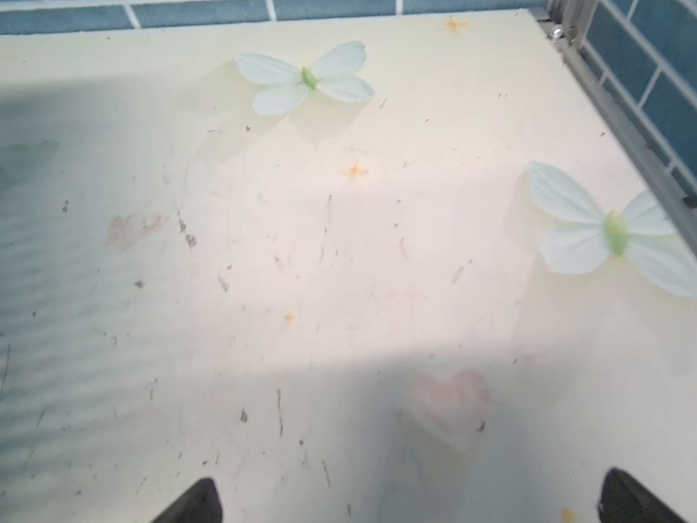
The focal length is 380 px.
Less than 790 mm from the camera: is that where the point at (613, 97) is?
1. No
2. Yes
2.
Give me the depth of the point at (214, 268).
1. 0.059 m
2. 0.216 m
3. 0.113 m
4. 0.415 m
2.
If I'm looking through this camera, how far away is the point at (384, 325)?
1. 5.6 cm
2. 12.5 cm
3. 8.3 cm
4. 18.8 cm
4.
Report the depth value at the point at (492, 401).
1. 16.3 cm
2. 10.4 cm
1.
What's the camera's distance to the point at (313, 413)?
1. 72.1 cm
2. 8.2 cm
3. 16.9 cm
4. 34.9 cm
3.
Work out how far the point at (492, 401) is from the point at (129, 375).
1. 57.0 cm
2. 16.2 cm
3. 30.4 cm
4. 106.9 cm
2.
